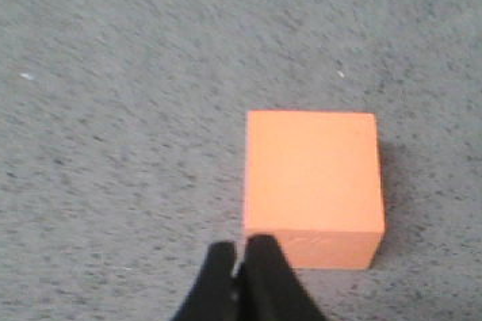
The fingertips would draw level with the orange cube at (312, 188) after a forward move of 0.17 m.
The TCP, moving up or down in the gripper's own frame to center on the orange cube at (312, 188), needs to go 0.07 m down.
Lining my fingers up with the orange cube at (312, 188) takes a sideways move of 0.03 m right.
